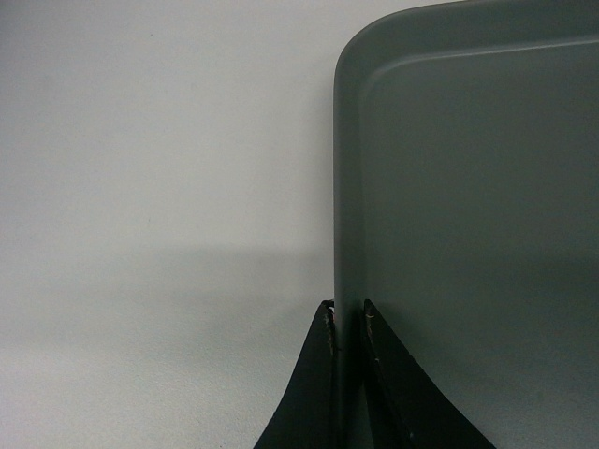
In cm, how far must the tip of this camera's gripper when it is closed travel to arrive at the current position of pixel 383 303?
1.5

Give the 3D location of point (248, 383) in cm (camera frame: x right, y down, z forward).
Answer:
(-1.7, 4.5, 11.0)

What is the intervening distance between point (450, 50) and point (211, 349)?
0.14m

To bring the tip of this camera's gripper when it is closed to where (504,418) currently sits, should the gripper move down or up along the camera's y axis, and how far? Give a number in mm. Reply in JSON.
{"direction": "down", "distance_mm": 23}

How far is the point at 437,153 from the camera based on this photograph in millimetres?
127

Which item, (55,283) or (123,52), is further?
(123,52)

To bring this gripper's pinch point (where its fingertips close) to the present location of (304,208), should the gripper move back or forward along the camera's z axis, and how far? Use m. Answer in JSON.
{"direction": "forward", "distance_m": 0.037}

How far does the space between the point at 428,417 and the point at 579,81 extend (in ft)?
0.45

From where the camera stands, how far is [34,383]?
0.12 meters

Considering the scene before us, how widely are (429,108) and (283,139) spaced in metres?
0.06

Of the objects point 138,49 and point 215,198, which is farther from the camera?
point 138,49

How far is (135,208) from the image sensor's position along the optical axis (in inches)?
5.96

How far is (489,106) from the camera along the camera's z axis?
13.4cm

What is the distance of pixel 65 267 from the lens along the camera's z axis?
144 millimetres

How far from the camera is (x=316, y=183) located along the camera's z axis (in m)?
0.14

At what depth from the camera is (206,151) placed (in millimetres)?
159

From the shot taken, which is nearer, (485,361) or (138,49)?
(485,361)

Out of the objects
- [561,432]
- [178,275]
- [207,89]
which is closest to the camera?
[561,432]

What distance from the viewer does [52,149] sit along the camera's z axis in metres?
0.18

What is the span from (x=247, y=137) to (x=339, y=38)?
7.1cm

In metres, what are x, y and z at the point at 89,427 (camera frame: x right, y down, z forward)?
(-0.065, 0.059, 0.112)

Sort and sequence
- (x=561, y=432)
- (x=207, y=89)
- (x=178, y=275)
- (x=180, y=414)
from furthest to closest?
(x=207, y=89) > (x=178, y=275) > (x=180, y=414) > (x=561, y=432)

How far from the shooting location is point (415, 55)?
5.88 inches

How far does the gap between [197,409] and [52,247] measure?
0.303 ft

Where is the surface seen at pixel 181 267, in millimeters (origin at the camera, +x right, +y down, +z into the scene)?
(-44, 13, 134)

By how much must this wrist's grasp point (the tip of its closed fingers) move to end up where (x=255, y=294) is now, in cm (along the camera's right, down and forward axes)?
(-2.5, -0.2, 2.4)

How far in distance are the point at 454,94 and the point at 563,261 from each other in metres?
0.07
